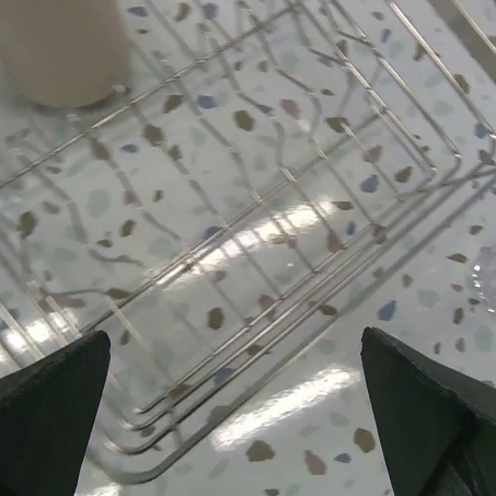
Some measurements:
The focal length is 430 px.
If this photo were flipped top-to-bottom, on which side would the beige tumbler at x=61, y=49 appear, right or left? left
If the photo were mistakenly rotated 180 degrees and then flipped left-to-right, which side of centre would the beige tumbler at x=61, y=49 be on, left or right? left
